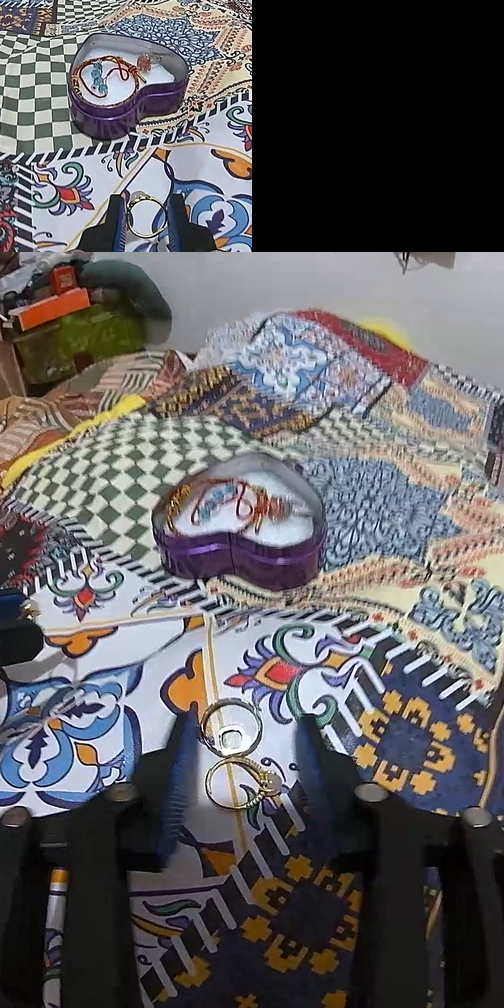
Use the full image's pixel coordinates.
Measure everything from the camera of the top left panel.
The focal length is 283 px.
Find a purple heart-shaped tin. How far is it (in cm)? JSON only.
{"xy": [101, 115], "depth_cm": 20.0}
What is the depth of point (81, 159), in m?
0.20
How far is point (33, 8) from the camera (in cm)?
38.3
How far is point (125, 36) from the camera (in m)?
0.25
